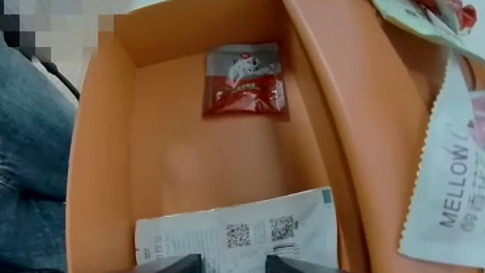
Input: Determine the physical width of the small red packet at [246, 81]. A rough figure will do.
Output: 6 cm
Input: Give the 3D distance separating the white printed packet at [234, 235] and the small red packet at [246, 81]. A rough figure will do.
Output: 11 cm
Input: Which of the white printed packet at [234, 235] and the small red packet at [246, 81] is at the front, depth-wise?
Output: The white printed packet
